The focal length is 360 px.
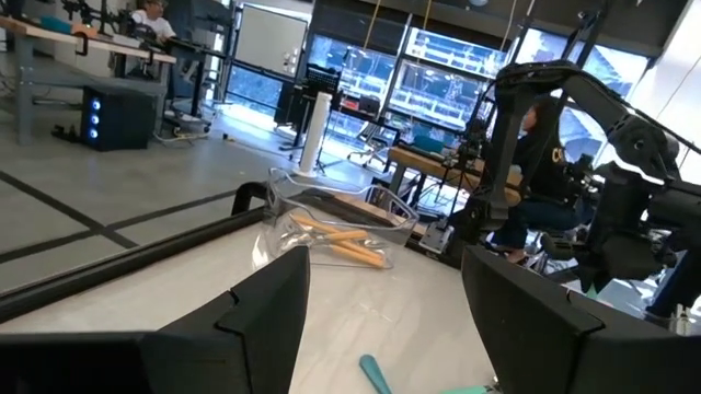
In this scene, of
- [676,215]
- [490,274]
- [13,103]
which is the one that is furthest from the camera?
[13,103]

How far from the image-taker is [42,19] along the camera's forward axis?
2417 mm

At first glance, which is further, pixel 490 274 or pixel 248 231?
pixel 248 231

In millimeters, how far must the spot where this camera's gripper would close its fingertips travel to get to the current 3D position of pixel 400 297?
471

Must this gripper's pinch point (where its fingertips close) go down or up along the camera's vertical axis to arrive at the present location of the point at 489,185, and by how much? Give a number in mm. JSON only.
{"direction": "up", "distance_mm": 47}

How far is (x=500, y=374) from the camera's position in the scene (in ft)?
0.279

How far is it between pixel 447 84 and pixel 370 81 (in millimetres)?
971

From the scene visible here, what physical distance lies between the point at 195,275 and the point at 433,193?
2.723 meters

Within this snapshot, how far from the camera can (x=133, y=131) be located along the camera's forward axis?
2969 mm

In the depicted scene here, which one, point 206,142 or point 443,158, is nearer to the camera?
point 443,158

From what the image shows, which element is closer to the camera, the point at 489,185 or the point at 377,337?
the point at 377,337

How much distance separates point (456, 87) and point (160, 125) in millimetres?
3348

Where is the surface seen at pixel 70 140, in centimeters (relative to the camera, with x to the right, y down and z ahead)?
(-228.6, -48.2, 282.6)

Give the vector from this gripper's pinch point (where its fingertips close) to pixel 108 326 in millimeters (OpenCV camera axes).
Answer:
(-251, 105, 235)

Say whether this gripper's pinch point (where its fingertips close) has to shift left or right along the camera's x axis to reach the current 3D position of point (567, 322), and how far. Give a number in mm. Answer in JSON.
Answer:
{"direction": "right", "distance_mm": 27}

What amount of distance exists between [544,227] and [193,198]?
2283 millimetres

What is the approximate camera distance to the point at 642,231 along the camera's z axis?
499 millimetres

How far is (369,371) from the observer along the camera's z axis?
0.389 metres

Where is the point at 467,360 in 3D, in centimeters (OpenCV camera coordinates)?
(14.7, 20.9, 46.0)

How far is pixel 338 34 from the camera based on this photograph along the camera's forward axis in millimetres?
4663

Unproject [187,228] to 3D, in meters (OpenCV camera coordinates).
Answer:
(-1.003, 0.168, 2.129)

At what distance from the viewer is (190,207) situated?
7.804 ft

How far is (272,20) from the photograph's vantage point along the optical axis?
188.38 inches

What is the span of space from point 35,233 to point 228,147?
233.0cm

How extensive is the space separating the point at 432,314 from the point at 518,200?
1509mm

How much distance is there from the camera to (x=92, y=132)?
2.740 m

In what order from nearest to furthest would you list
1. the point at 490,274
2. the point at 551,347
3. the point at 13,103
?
the point at 551,347 < the point at 490,274 < the point at 13,103
